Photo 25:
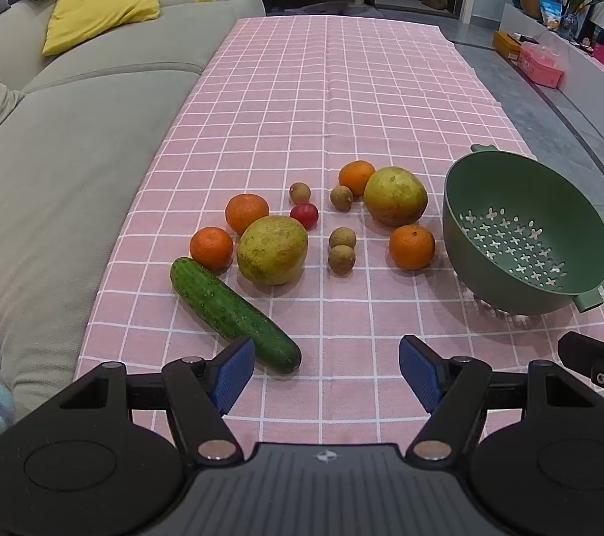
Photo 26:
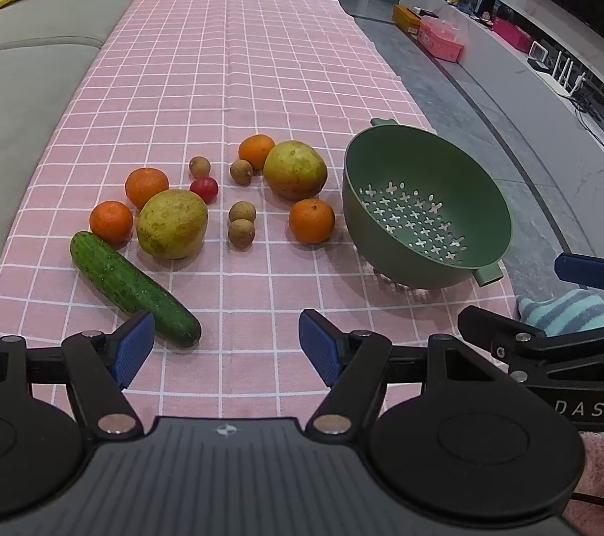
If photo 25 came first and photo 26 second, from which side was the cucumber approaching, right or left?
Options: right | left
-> right
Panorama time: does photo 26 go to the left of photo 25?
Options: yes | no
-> no
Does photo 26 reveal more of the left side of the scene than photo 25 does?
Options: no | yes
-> no
